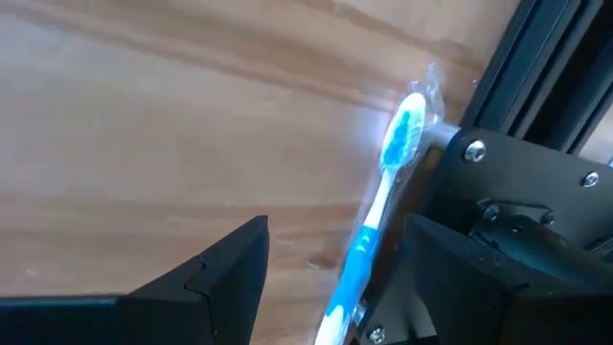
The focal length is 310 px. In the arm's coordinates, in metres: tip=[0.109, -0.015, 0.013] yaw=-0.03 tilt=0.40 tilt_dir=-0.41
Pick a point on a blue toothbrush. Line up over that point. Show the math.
Blue toothbrush: at (360, 254)
Where the gripper would land: (313, 184)
Offset right in the image ≈ 0.020 m
Offset up in the image ≈ -0.038 m
Image right, in the arm's axes = (cos(yaw), sin(yaw)) = (cos(-0.03), sin(-0.03)) = (1.000, -0.030)
Image up, in the arm's axes = (-sin(yaw), cos(yaw)) = (0.030, 1.000)
Move = offset right * image right + offset up * image up = 0.020 * (1.000, -0.030) + (-0.038) * (0.030, 1.000) = (0.019, -0.039) m
Target = tip + move = (0.109, -0.015) + (0.019, -0.039) = (0.128, -0.054) m
Length of the move = sqrt(0.019^2 + (-0.039)^2) = 0.043 m
Already lined up (within 0.02 m)? 0.043 >= 0.02, so no
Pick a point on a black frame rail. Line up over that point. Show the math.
Black frame rail: at (536, 86)
Where the gripper would land: (313, 184)
Offset right in the image ≈ 0.106 m
Offset up in the image ≈ 0.035 m
Image right, in the arm's axes = (cos(yaw), sin(yaw)) = (cos(-0.03), sin(-0.03)) = (1.000, -0.030)
Image up, in the arm's axes = (-sin(yaw), cos(yaw)) = (0.030, 1.000)
Move = offset right * image right + offset up * image up = 0.106 * (1.000, -0.030) + 0.035 * (0.030, 1.000) = (0.107, 0.032) m
Target = tip + move = (0.109, -0.015) + (0.107, 0.032) = (0.216, 0.017) m
Length of the move = sqrt(0.107^2 + 0.032^2) = 0.112 m
Already lined up (within 0.02 m)? 0.112 >= 0.02, so no
